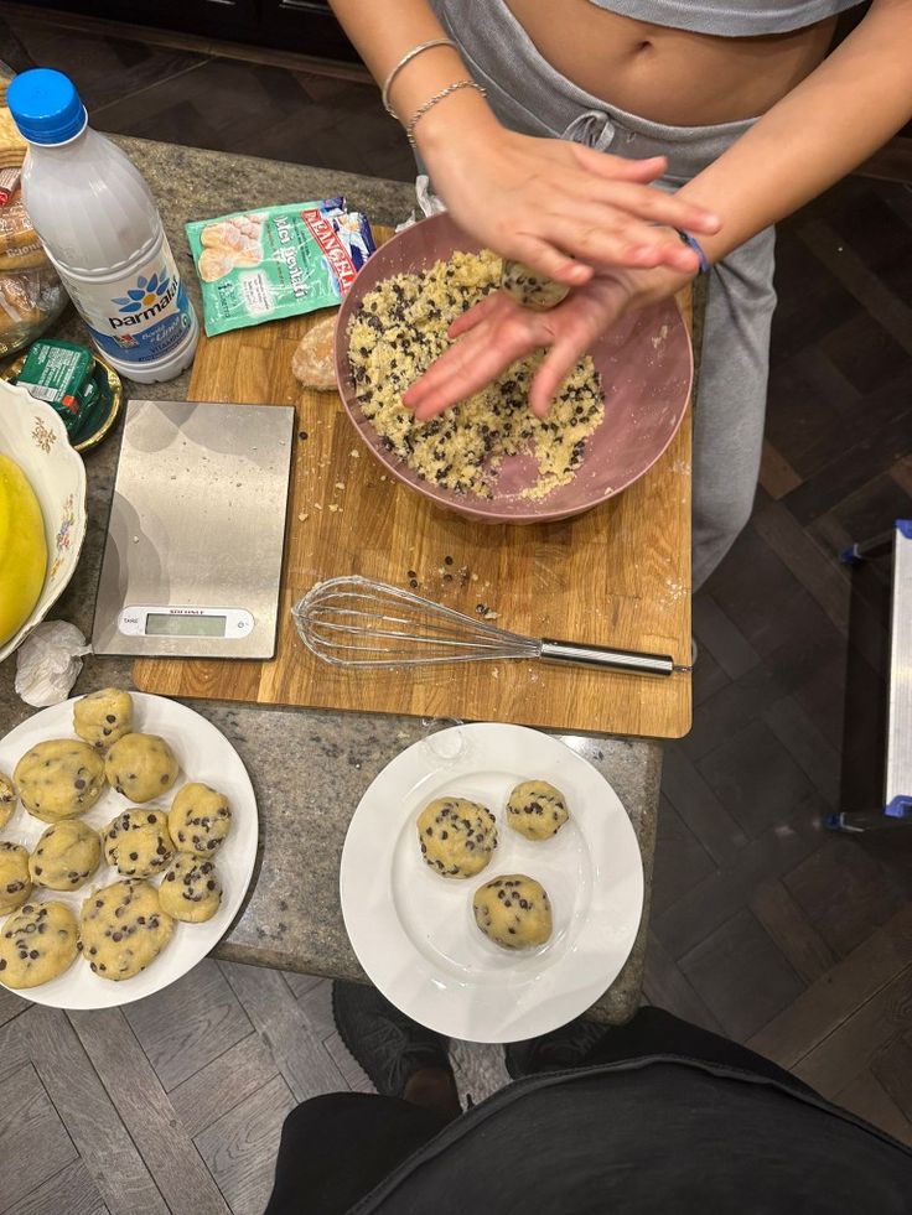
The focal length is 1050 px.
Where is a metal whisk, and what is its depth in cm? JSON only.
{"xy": [433, 633], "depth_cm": 80.5}
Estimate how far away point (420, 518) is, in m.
0.827
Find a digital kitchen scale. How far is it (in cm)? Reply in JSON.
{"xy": [196, 530], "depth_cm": 81.1}
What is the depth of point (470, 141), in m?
0.694
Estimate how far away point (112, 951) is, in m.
0.715
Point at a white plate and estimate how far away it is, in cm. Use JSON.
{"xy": [439, 909], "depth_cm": 76.4}
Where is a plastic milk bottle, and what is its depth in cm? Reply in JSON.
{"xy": [102, 232], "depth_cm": 66.8}
